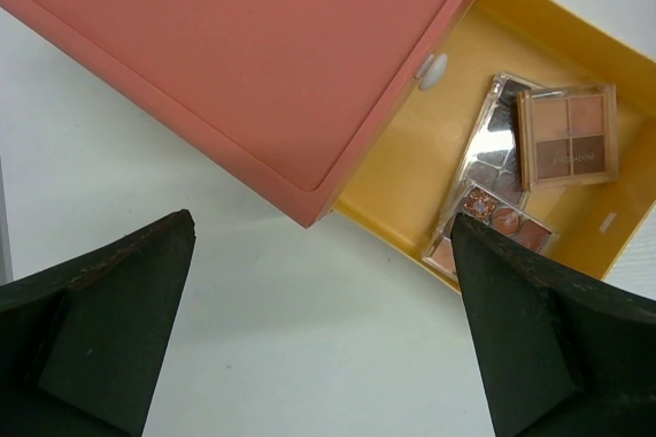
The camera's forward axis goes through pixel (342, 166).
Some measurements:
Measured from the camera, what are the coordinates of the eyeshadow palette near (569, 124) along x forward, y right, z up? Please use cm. 30.9, 15.7, 2.9
